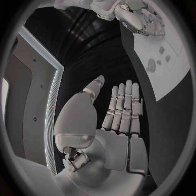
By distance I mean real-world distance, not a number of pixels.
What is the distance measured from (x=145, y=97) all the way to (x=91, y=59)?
0.994m

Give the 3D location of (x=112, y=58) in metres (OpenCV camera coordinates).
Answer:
(0.215, -0.495, 0.777)

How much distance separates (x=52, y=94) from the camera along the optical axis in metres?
1.055

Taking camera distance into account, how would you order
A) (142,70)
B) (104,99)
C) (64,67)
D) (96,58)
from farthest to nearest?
(64,67)
(96,58)
(104,99)
(142,70)

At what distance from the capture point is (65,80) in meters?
1.152

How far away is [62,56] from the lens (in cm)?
108.8

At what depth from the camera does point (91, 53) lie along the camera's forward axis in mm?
1014

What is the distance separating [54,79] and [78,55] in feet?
2.468

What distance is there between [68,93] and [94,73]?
1.888 feet

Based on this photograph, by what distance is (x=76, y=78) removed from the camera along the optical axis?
3.290 ft

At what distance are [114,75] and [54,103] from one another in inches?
54.70

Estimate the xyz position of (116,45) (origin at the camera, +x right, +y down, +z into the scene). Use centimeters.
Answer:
(31.2, -77.8, 82.5)

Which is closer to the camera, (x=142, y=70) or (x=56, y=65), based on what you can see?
(x=142, y=70)

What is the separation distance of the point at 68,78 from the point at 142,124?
4.604ft

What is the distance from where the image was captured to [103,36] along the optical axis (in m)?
0.886

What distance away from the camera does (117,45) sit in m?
0.814

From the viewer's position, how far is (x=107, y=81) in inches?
28.53

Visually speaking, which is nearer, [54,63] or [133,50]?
[133,50]

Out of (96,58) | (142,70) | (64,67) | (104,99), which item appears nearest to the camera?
(142,70)

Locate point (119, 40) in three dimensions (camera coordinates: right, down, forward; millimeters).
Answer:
(400, -890, 821)

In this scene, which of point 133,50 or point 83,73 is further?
point 83,73

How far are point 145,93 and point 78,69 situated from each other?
1117mm

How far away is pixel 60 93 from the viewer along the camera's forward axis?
114.1cm
